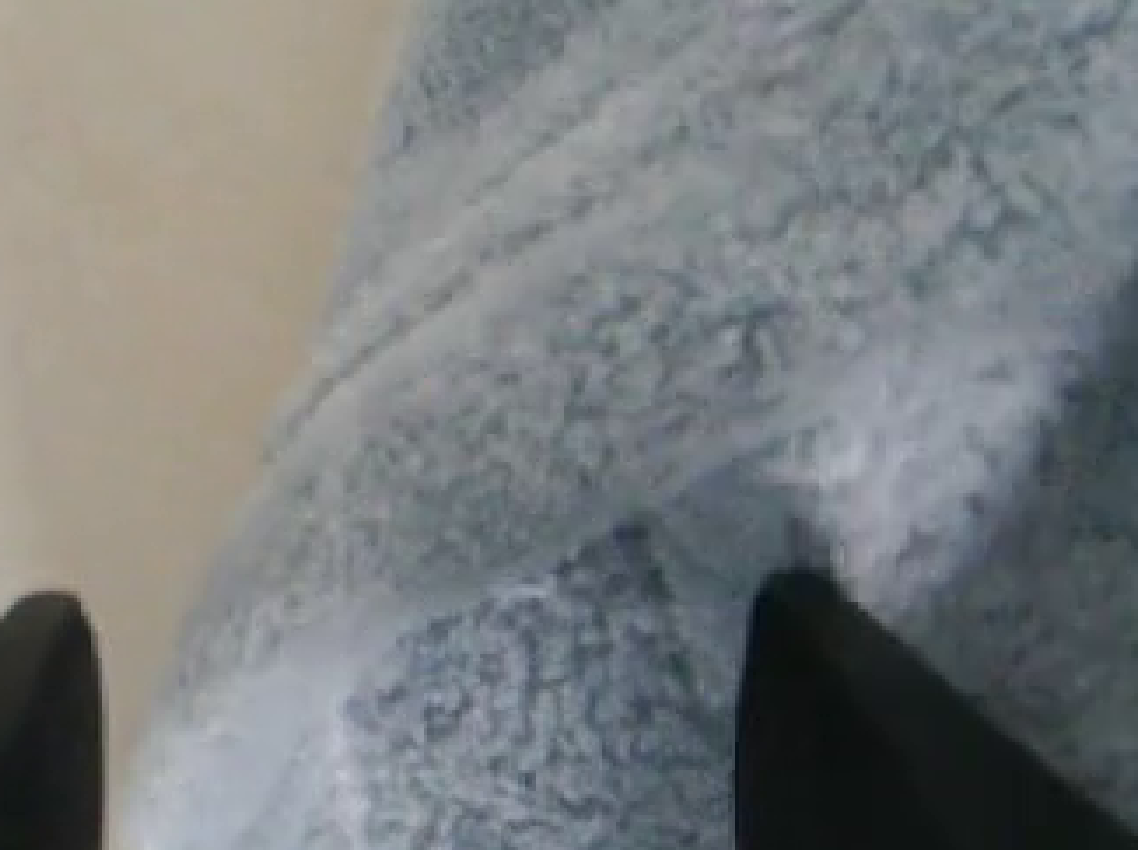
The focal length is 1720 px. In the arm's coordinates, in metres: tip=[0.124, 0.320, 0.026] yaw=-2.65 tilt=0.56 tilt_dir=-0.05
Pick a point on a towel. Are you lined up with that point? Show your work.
Towel: at (957, 162)
Where the gripper would land: (498, 650)
Offset right in the image ≈ 0.037 m
Offset up in the image ≈ 0.039 m
Image right, in the arm's axes = (cos(yaw), sin(yaw)) = (cos(-2.65), sin(-2.65)) = (-0.882, -0.472)
Image up, in the arm's axes = (-sin(yaw), cos(yaw)) = (0.472, -0.882)
Move = offset right · image right + offset up · image up = 0.037 · (-0.882, -0.472) + 0.039 · (0.472, -0.882) = (-0.014, -0.052) m
New position = tip + move = (0.124, 0.320) + (-0.014, -0.052) = (0.110, 0.268) m
Distance to move = √((-0.014)² + (-0.052)²) = 0.054 m
Lined up (within 0.02 m)? 0.054 ≥ 0.02, so no
